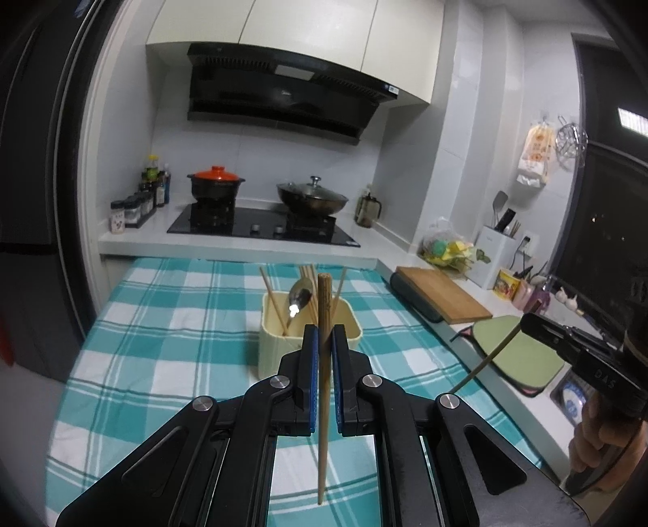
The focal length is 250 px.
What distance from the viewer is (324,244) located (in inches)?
37.28

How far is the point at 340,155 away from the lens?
4.201ft

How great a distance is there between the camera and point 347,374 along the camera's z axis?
0.09 m

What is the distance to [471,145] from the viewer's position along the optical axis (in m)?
0.91

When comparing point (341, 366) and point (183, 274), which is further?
point (183, 274)

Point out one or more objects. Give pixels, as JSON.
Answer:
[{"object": "light wooden chopstick", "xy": [323, 405]}]

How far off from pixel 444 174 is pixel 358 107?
0.51 metres

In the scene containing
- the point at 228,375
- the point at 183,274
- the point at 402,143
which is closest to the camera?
the point at 228,375

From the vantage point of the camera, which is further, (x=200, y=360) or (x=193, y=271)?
(x=193, y=271)

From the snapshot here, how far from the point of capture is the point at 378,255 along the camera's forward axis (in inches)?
38.22

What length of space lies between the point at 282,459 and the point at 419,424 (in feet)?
1.02

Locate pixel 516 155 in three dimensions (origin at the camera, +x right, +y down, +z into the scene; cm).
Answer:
(89.6, -51.6, 79.8)

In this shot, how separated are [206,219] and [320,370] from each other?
91.0 cm

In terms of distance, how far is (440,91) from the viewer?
2.737 ft

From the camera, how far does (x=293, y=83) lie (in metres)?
0.86

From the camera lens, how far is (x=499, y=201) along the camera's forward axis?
0.89m

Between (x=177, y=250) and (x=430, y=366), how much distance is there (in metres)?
0.78

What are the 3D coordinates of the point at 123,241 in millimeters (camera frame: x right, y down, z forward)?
(-633, -86, 612)
